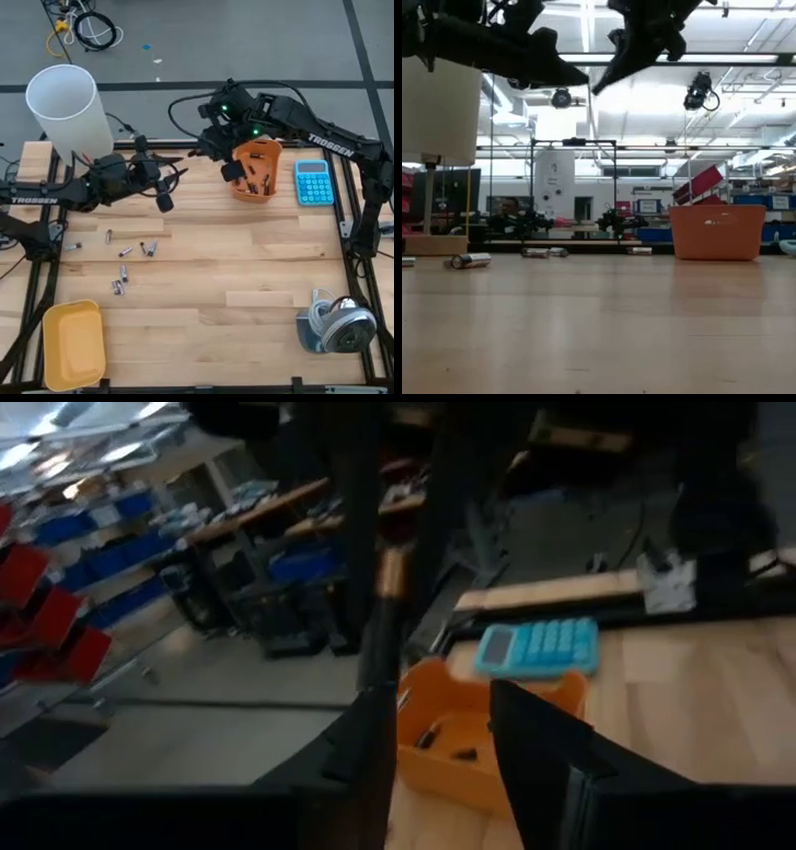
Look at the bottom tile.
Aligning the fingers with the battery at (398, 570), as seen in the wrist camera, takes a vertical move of 28 mm up.
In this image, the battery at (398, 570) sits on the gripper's left.
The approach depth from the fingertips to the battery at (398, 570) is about 36 mm.
